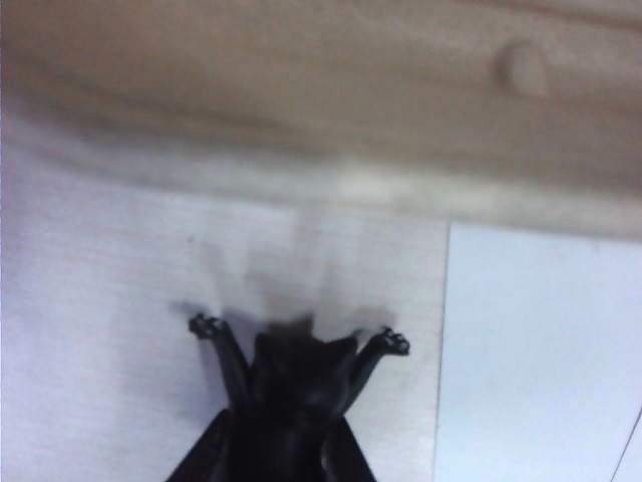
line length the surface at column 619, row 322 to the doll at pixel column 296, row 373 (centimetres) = 8
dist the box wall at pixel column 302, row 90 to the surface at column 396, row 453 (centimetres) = 9
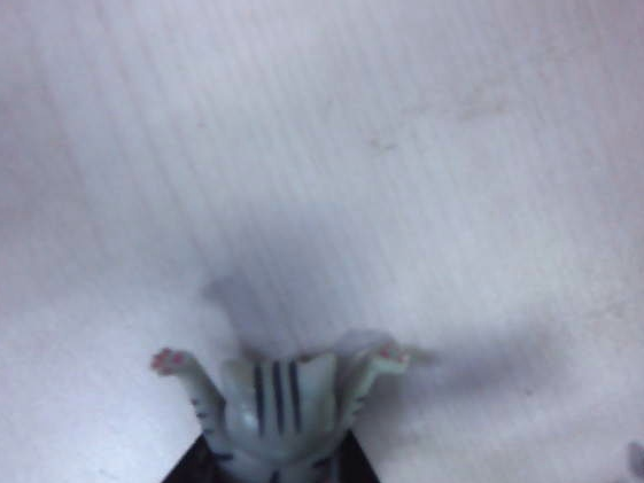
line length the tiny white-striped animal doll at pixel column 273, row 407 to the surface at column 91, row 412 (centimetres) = 4
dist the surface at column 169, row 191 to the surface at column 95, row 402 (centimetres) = 5
